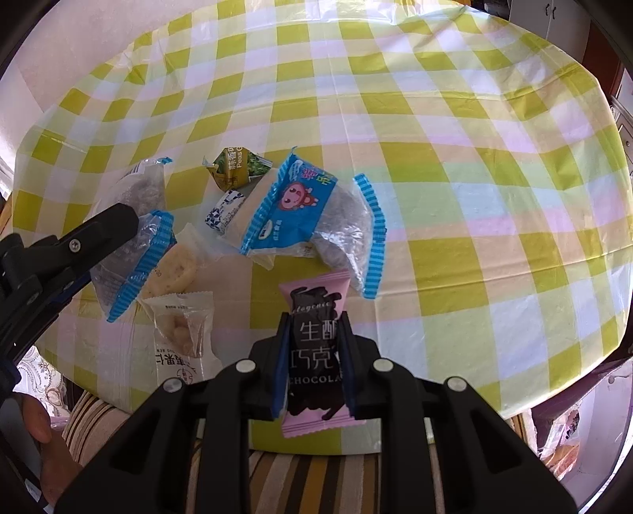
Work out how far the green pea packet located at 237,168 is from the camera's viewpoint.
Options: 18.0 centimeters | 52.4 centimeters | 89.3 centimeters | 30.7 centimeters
18.0 centimeters

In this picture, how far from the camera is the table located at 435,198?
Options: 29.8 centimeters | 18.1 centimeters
18.1 centimeters

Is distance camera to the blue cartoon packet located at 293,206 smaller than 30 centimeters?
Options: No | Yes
Yes

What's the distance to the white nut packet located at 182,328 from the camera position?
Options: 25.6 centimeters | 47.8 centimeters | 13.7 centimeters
13.7 centimeters

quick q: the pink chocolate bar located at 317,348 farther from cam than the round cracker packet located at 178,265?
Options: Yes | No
No

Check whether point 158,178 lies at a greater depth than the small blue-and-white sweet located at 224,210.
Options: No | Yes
No

